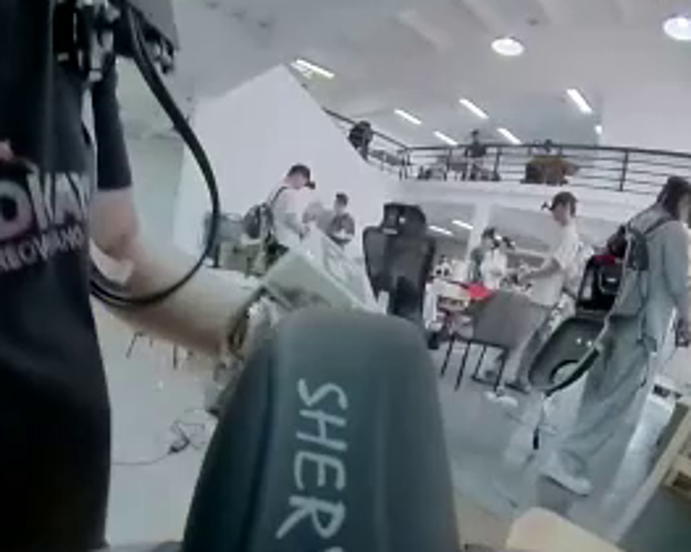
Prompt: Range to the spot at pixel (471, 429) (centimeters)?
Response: 205.0 cm.

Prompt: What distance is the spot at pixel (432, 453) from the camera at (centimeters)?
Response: 9.9 cm.

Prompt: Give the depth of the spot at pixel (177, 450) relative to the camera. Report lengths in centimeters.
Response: 166.3 cm.

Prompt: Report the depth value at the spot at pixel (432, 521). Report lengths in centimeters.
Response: 8.8 cm.

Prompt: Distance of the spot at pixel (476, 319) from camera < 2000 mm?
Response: Nope.

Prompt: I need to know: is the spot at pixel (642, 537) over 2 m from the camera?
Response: Nope.

